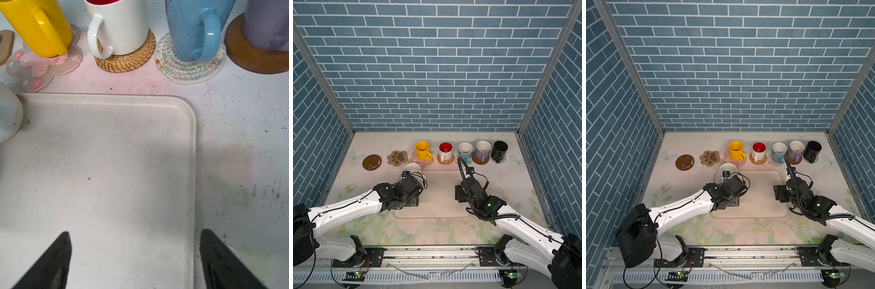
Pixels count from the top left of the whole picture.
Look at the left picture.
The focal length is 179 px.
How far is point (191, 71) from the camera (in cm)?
26.7
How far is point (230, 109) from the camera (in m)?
0.239
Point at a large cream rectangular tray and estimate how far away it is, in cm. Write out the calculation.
Position in the image: (108, 164)
Edges: (38, 93), (38, 256)
Size in the image = 256 − 93 = 163 px
Real size ≈ 22.1 cm
Distance = focal length × real size ÷ size in the image = 179 × 22.1 ÷ 163 = 24.3 cm
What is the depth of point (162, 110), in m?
0.254
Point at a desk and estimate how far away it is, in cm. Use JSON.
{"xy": [287, 149], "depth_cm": 20.8}
